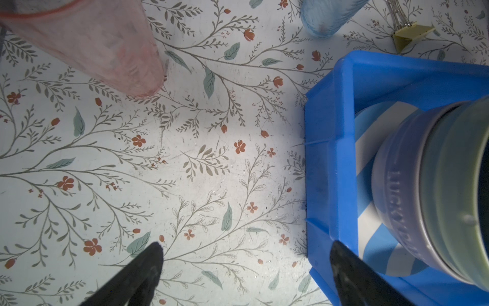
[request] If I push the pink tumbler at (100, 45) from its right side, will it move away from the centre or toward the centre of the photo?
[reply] away from the centre
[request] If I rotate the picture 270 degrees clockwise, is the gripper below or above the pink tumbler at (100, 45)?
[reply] above
